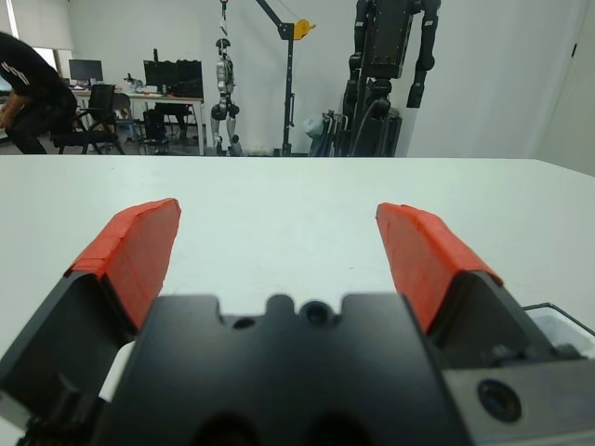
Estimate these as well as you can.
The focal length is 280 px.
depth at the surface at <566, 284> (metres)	0.24
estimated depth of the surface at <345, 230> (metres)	0.31
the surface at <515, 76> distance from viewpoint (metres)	2.12
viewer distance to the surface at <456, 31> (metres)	2.01
